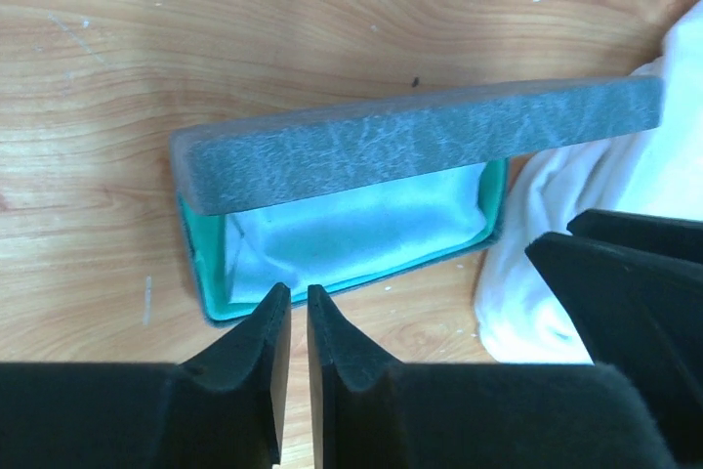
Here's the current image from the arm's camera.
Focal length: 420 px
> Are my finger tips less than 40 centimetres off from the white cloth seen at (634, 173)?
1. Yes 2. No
1. Yes
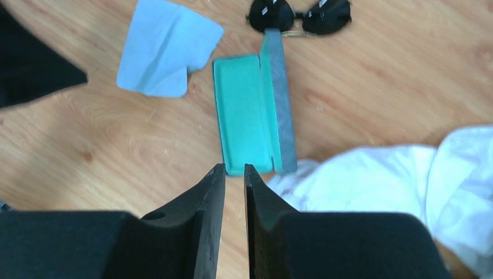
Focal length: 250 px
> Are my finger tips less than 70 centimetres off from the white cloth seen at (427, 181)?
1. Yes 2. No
1. Yes
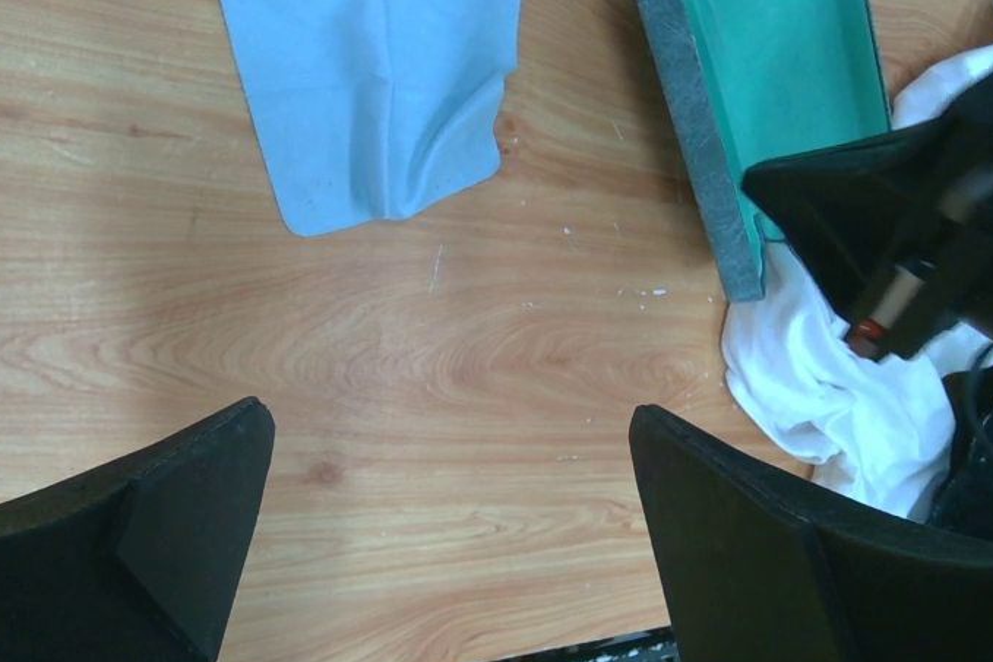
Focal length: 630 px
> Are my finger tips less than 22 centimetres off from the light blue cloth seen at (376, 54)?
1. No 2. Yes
2. Yes
